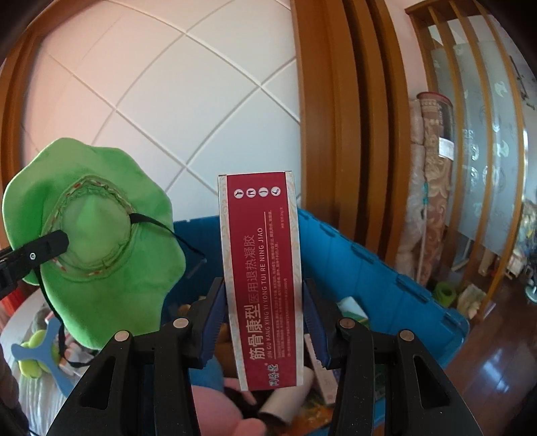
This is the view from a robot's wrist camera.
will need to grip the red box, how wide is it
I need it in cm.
4

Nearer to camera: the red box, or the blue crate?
red box

